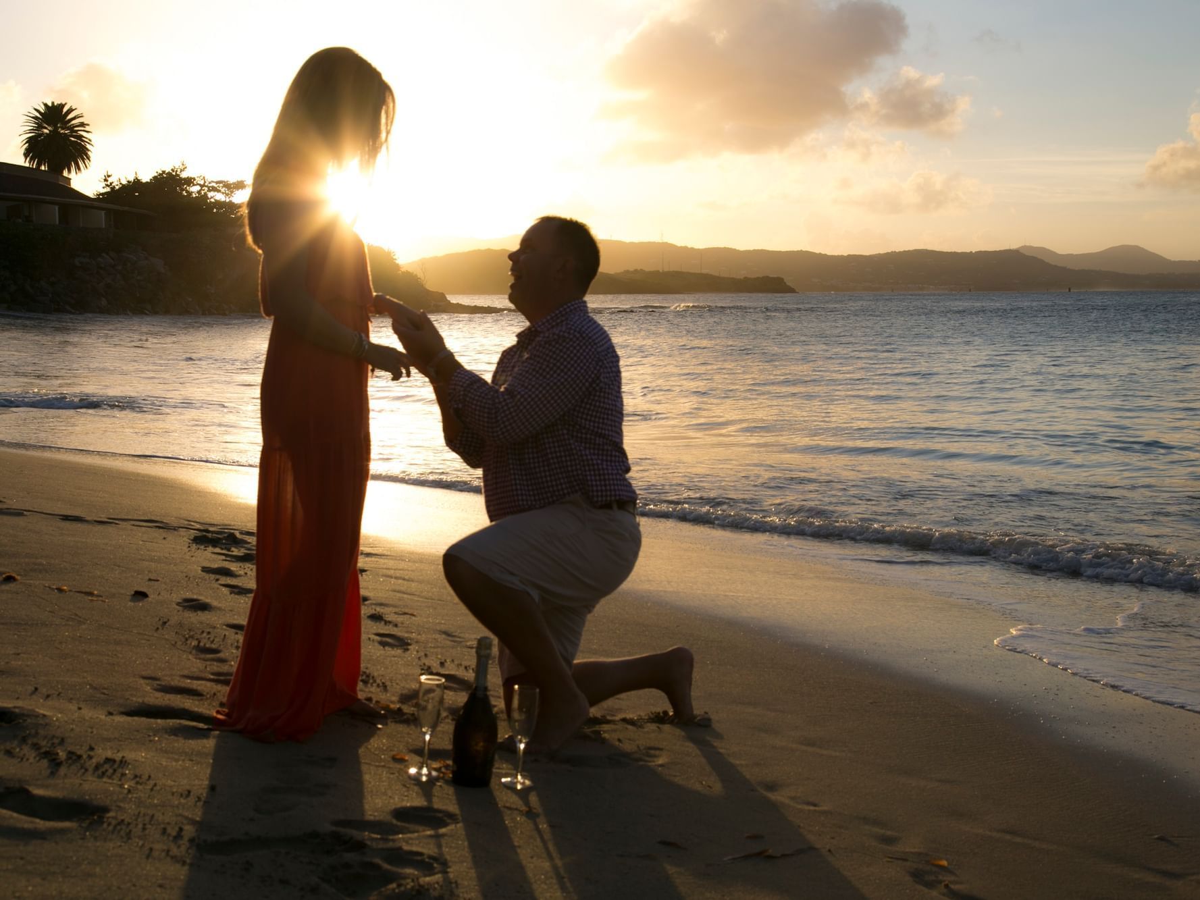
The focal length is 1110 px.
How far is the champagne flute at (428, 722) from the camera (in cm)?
305.9
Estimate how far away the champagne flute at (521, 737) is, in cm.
309.6
